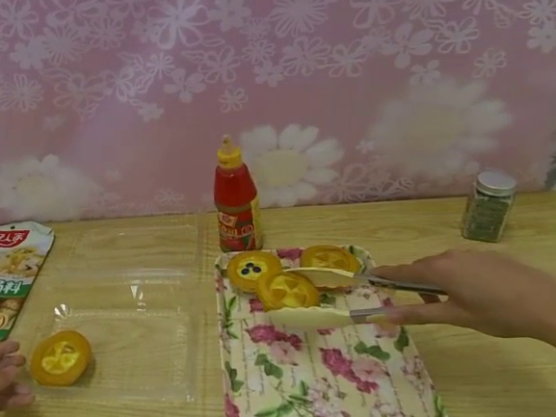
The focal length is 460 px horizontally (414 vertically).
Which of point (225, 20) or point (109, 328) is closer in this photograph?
point (225, 20)

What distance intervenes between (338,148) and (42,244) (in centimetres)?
50.1

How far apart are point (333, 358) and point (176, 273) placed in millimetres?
235

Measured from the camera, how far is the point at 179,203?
76.6cm

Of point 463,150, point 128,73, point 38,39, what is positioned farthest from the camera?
point 463,150

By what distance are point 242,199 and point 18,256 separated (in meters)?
0.383

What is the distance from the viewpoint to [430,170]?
77.8 centimetres

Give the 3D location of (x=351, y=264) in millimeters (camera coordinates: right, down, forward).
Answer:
(90, 79, 668)

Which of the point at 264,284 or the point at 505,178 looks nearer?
the point at 264,284

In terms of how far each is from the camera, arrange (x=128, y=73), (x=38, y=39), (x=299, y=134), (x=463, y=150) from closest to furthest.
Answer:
(x=38, y=39) < (x=128, y=73) < (x=299, y=134) < (x=463, y=150)

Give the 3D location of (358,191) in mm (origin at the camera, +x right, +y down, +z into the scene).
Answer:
(126, -34, 816)

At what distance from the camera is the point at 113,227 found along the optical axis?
2.492 feet

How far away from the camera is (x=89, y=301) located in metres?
0.633

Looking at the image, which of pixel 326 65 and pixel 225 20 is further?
pixel 326 65

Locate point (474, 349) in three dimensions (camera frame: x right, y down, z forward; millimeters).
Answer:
(205, 167, 612)

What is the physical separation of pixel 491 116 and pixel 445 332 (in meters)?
0.327

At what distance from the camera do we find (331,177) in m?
0.777

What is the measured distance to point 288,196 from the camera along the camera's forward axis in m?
0.785

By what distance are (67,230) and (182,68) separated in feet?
1.268

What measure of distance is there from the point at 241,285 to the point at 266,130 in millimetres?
243

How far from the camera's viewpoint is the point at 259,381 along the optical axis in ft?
1.847

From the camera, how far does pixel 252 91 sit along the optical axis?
624 mm

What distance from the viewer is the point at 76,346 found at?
54.8cm
